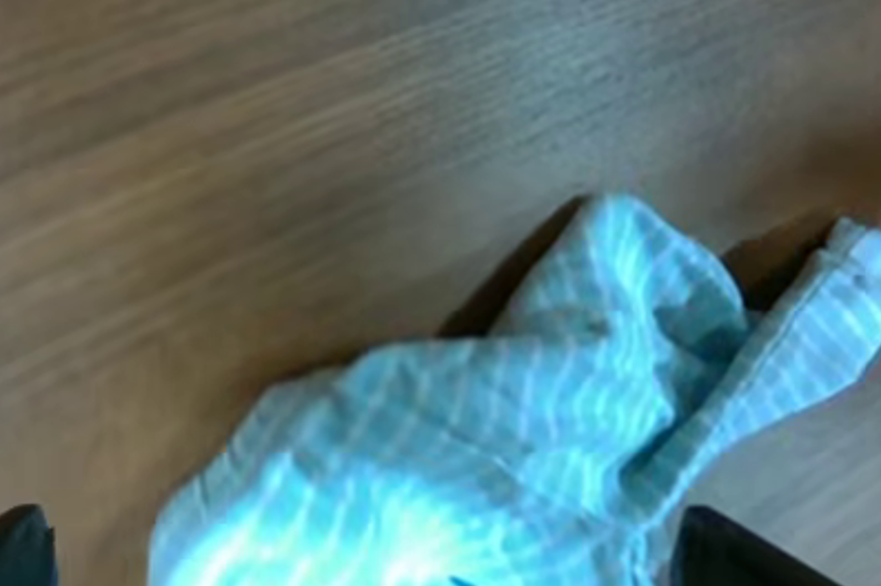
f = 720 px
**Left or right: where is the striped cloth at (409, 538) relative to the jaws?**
right

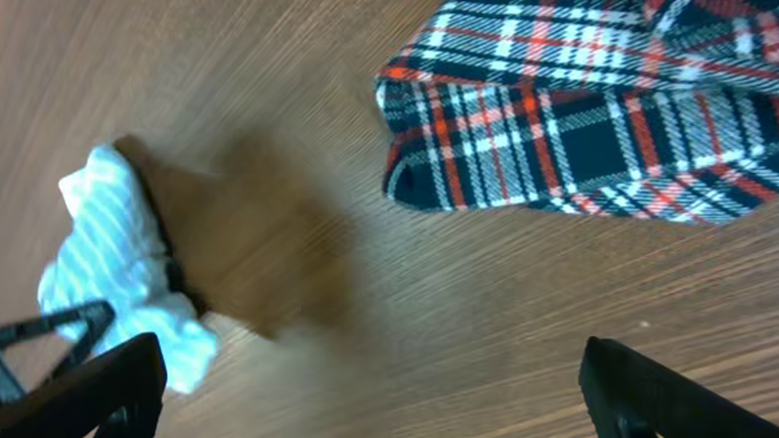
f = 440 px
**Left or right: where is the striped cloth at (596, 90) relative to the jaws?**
right

